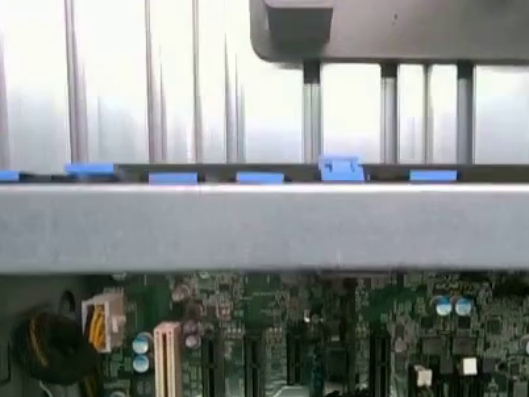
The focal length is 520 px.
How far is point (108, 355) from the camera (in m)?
0.252
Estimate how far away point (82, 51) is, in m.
0.255
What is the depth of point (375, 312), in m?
0.255
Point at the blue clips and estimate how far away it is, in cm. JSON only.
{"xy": [341, 168], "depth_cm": 13.6}
